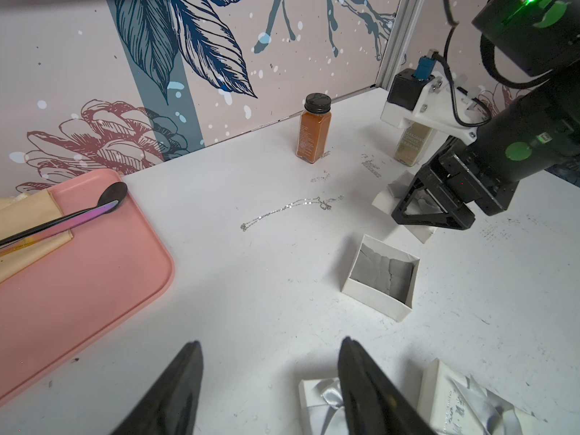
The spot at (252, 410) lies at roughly 230 millimeters from the camera.
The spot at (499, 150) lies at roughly 221 millimeters from the camera.
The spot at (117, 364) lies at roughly 238 millimeters from the camera.
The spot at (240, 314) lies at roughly 283 millimeters from the camera.
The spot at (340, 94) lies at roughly 688 millimeters from the camera.
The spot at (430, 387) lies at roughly 235 millimeters from the camera.
